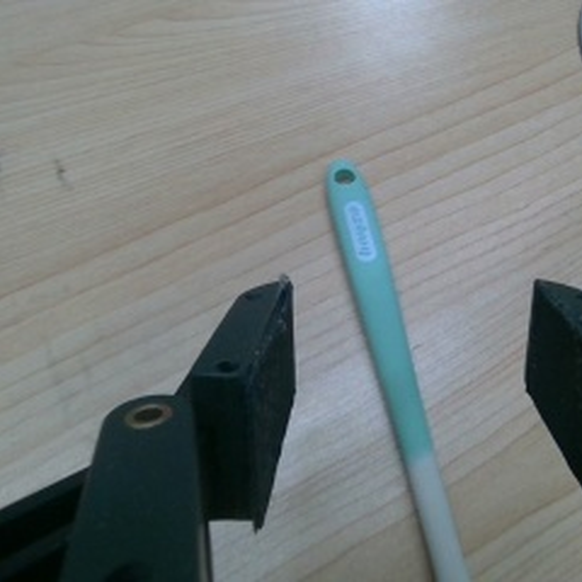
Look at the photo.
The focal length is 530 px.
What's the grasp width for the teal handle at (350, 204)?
1.3 cm
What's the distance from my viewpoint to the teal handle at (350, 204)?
18.5 cm
